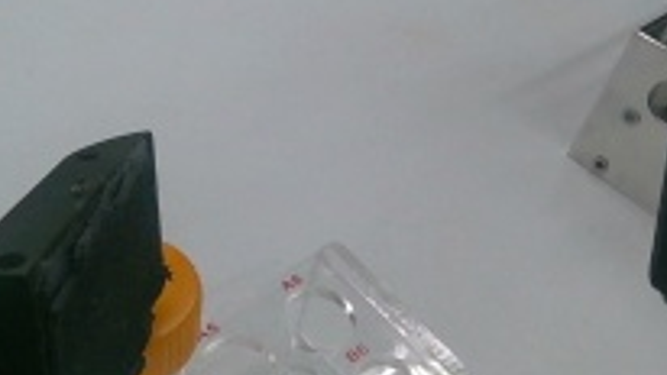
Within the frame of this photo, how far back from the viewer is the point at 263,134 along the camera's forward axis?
31.6cm

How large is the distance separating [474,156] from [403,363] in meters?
0.184

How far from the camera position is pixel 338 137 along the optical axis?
0.324m

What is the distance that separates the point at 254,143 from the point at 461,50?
150mm

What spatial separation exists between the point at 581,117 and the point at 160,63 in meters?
0.218

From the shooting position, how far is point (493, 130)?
1.144 feet

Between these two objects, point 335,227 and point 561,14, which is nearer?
point 335,227

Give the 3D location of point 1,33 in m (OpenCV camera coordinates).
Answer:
(-0.158, -0.073, 0.332)

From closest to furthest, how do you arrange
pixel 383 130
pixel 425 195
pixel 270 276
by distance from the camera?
pixel 270 276, pixel 425 195, pixel 383 130

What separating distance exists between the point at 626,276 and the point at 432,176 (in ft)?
0.301

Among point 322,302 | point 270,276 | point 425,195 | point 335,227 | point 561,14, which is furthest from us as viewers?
point 561,14

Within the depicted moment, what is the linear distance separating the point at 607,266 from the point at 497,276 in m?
0.052

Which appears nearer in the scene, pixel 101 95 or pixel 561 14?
pixel 101 95

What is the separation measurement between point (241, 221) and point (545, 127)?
17.1 cm

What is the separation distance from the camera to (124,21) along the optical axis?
35.7cm

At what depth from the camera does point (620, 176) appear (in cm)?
32.9

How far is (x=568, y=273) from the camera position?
29.0cm

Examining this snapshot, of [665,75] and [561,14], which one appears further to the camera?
[561,14]

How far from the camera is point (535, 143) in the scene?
346 mm

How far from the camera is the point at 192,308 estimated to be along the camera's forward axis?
0.092 metres

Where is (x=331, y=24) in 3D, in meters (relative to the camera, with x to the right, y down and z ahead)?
(-0.001, -0.091, 0.391)

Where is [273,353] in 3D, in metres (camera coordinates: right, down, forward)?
(-0.013, 0.037, 0.159)

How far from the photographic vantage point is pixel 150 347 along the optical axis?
0.289 feet
